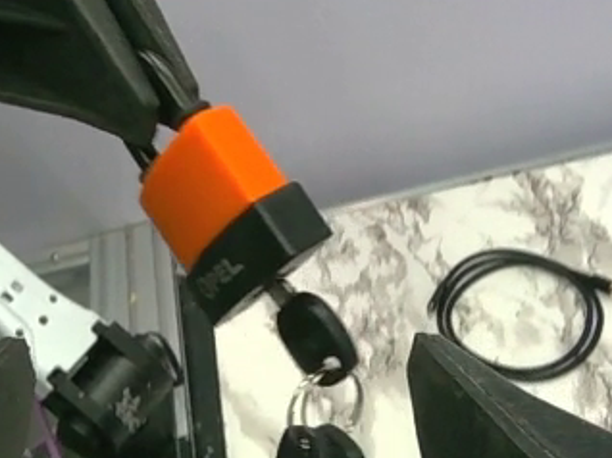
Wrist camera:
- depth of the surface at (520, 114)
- 32.7 inches.
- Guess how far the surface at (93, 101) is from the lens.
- 7.6 inches.
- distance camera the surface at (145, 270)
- 30.8 inches.
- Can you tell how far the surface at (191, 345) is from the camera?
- 27.9 inches.
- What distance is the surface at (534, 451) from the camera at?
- 3.4 inches.
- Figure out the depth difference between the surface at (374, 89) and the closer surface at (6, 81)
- 22.1 inches.
